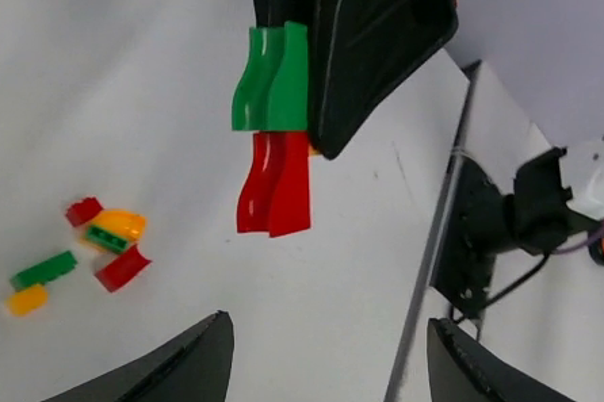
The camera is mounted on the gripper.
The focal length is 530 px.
Input: Would cropping away the right half of the photo leave the green lego seen at (45, 272) in it?
1: no 2: yes
Output: 2: yes
Input: Suppose someone nudged the red lego seen at (121, 272) farther from the gripper. In the camera's view, would it shift left or right?
1: right 2: left
Output: 2: left
